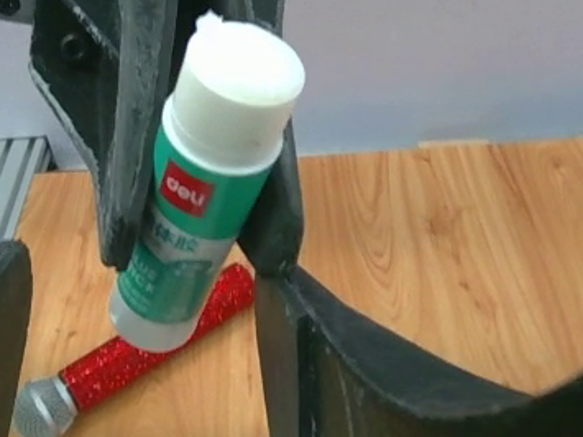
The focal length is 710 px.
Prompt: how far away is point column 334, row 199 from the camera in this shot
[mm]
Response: 729 millimeters.

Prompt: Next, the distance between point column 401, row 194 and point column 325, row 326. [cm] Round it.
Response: 64 centimeters.

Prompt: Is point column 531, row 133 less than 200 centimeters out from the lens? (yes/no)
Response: Yes.

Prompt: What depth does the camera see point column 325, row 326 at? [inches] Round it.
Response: 4 inches.

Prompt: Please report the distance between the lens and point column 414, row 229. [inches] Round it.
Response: 27 inches.

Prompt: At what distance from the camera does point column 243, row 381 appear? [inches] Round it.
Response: 23 inches.

